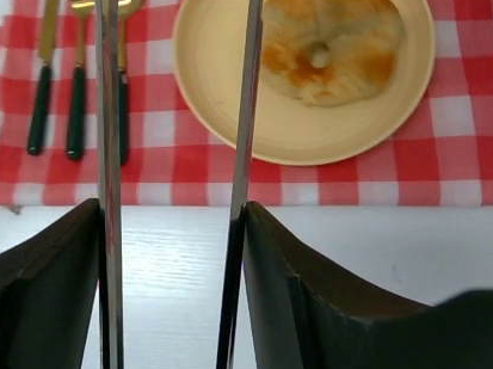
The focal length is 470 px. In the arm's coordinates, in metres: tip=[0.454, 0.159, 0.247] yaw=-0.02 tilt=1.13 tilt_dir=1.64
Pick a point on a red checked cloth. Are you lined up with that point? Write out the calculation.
Red checked cloth: pixel (480, 143)
Where the gripper would land if lowered straight down: (242, 248)
Error right in the picture ~ 0.178 m
Error up in the picture ~ 0.073 m
Picture right, in the arm's axes = (cos(yaw), sin(yaw)) = (cos(-0.02), sin(-0.02)) = (1.000, -0.020)
Picture up, in the arm's axes = (-sin(yaw), cos(yaw)) = (0.020, 1.000)
Move = error right * picture right + error up * picture up = 0.178 * (1.000, -0.020) + 0.073 * (0.020, 1.000) = (0.179, 0.069) m
New position = tip + move = (0.454, 0.159) + (0.179, 0.069) = (0.633, 0.228) m
Distance to move = sqrt(0.179**2 + 0.069**2) = 0.192 m
Lined up (within 0.02 m)? 0.192 >= 0.02, so no
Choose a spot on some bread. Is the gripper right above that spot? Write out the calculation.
Bread: pixel (334, 30)
Where the gripper would land if lowered straight down: (242, 248)
Error right in the picture ~ 0.077 m
Error up in the picture ~ 0.157 m
Picture right, in the arm's axes = (cos(yaw), sin(yaw)) = (cos(-0.02), sin(-0.02)) = (1.000, -0.020)
Picture up, in the arm's axes = (-sin(yaw), cos(yaw)) = (0.020, 1.000)
Move = error right * picture right + error up * picture up = 0.077 * (1.000, -0.020) + 0.157 * (0.020, 1.000) = (0.080, 0.155) m
New position = tip + move = (0.454, 0.159) + (0.080, 0.155) = (0.534, 0.314) m
Distance to move = sqrt(0.080**2 + 0.155**2) = 0.174 m
Lined up (within 0.02 m)? 0.174 >= 0.02, so no
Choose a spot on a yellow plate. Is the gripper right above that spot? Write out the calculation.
Yellow plate: pixel (294, 134)
Where the gripper would land if lowered straight down: (242, 248)
Error right in the picture ~ 0.043 m
Error up in the picture ~ 0.086 m
Picture right, in the arm's axes = (cos(yaw), sin(yaw)) = (cos(-0.02), sin(-0.02)) = (1.000, -0.020)
Picture up, in the arm's axes = (-sin(yaw), cos(yaw)) = (0.020, 1.000)
Move = error right * picture right + error up * picture up = 0.043 * (1.000, -0.020) + 0.086 * (0.020, 1.000) = (0.045, 0.085) m
New position = tip + move = (0.454, 0.159) + (0.045, 0.085) = (0.499, 0.244) m
Distance to move = sqrt(0.045**2 + 0.085**2) = 0.096 m
Lined up (within 0.02 m)? 0.096 >= 0.02, so no
